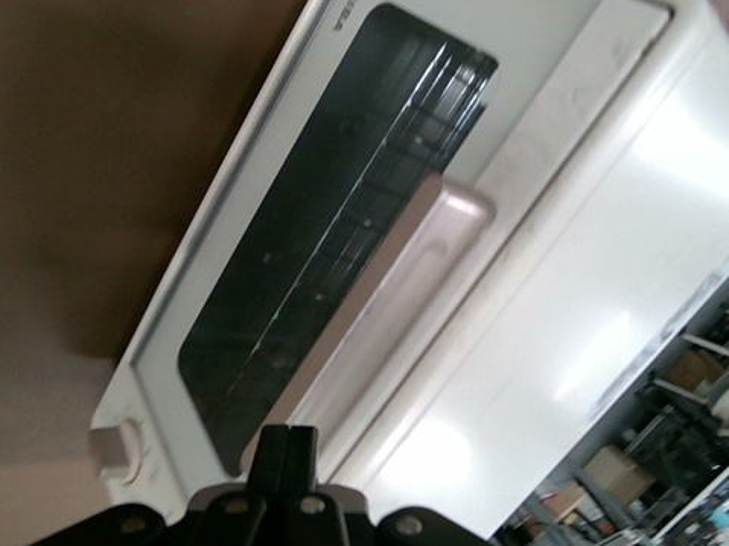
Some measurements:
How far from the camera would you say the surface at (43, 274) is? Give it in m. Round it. 0.33 meters
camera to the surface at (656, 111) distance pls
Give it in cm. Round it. 18 centimeters
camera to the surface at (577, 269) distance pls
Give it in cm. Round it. 21 centimeters
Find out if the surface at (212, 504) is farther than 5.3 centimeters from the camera Yes
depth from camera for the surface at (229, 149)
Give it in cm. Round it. 35 centimeters
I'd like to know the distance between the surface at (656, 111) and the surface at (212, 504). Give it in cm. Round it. 16 centimeters
